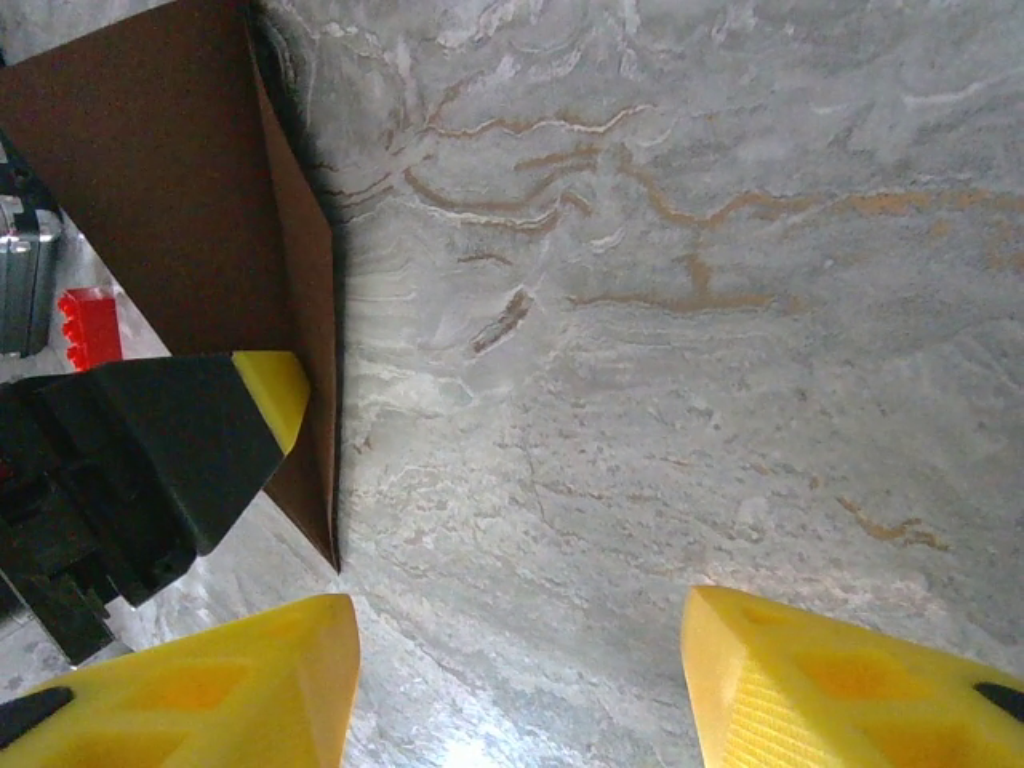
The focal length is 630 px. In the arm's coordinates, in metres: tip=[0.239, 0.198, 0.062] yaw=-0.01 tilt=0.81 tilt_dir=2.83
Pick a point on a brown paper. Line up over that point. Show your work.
Brown paper: at (144, 120)
Where the gripper would land: (688, 519)
Offset right in the image ≈ -0.166 m
Offset up in the image ≈ 0.095 m
Image right, in the arm's axes = (cos(yaw), sin(yaw)) = (cos(-0.01), sin(-0.01)) = (1.000, -0.010)
Image up, in the arm's axes = (-sin(yaw), cos(yaw)) = (0.010, 1.000)
Move = offset right * image right + offset up * image up = -0.166 * (1.000, -0.010) + 0.095 * (0.010, 1.000) = (-0.165, 0.097) m
Goal = tip + move = (0.239, 0.198) + (-0.165, 0.097) = (0.074, 0.295) m
Distance to move = sqrt((-0.165)^2 + 0.097^2) = 0.191 m
Lined up to begin with (within 0.02 m)? 0.191 >= 0.02, so no
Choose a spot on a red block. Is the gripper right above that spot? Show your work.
Red block: at (90, 311)
Where the gripper would land: (688, 519)
Offset right in the image ≈ -0.382 m
Offset up in the image ≈ 0.022 m
Image right, in the arm's axes = (cos(yaw), sin(yaw)) = (cos(-0.01), sin(-0.01)) = (1.000, -0.010)
Image up, in the arm's axes = (-sin(yaw), cos(yaw)) = (0.010, 1.000)
Move = offset right * image right + offset up * image up = -0.382 * (1.000, -0.010) + 0.022 * (0.010, 1.000) = (-0.382, 0.026) m
Goal = tip + move = (0.239, 0.198) + (-0.382, 0.026) = (-0.143, 0.224) m
Distance to move = sqrt((-0.382)^2 + 0.026^2) = 0.383 m
Lined up (within 0.02 m)? 0.383 >= 0.02, so no
